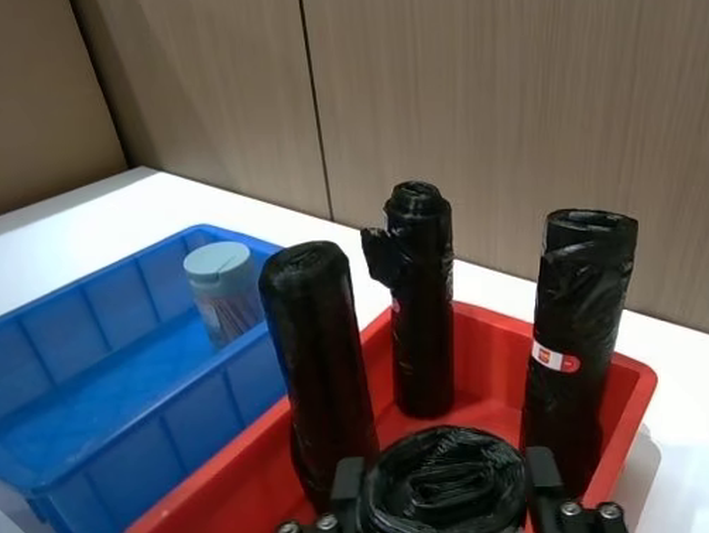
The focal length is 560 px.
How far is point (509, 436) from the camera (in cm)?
37.5
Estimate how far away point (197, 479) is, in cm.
26.5
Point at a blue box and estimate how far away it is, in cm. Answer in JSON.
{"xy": [68, 383], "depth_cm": 42.3}
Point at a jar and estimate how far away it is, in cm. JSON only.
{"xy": [225, 287], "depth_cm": 41.0}
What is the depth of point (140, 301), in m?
0.460
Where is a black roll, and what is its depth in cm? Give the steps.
Pixel: (444, 504)
Edge pixels: (356, 509), (526, 509)
Apparent size = 526 − 356 = 170 px
Actual size ≈ 4.3 cm
Depth = focal length × actual size / apparent size = 560 × 4.3 / 170 = 14.2 cm
